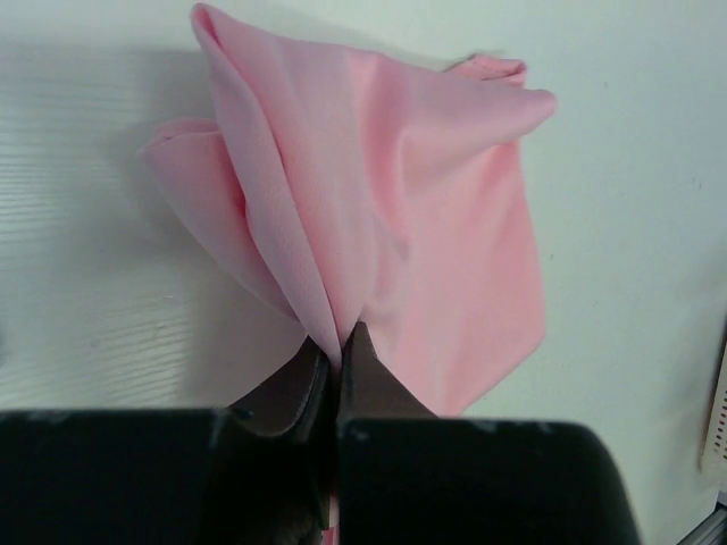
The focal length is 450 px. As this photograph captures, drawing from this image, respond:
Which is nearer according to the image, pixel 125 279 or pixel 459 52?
pixel 125 279

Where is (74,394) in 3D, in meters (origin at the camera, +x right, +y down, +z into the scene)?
(-0.124, 0.051, 0.192)

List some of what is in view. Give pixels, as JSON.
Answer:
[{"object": "cloth", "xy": [386, 216]}]

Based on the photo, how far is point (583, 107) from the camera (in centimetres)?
32.4

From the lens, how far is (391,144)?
0.216 metres

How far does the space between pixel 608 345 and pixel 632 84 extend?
9.07 inches

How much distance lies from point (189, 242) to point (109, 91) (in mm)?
67

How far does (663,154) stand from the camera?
15.72 inches

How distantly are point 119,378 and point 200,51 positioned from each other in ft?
0.484

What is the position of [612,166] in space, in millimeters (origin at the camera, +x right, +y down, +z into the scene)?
(205, -91, 361)

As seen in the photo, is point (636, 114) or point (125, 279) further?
point (636, 114)

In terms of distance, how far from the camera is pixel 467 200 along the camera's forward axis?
0.275 m

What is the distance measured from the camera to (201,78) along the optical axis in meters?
0.190

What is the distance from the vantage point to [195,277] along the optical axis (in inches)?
8.18

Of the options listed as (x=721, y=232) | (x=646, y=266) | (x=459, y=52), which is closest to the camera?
(x=459, y=52)

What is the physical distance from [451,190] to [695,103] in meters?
0.313

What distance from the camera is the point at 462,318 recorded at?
0.961 feet

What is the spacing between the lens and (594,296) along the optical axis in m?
0.390
